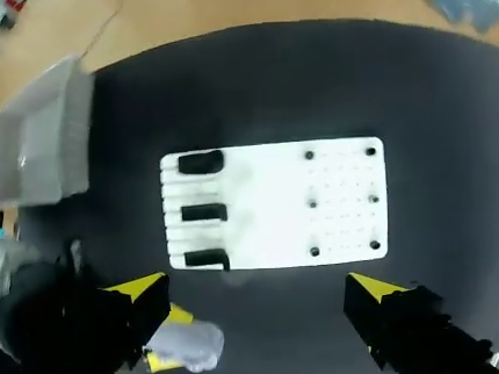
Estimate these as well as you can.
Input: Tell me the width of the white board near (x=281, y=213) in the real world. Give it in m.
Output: 0.158 metres
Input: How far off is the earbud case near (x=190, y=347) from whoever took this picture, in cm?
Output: 11.9 centimetres
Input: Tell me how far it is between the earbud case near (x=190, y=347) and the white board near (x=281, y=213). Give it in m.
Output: 0.207 metres
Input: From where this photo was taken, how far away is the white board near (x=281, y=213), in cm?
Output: 30.5 centimetres
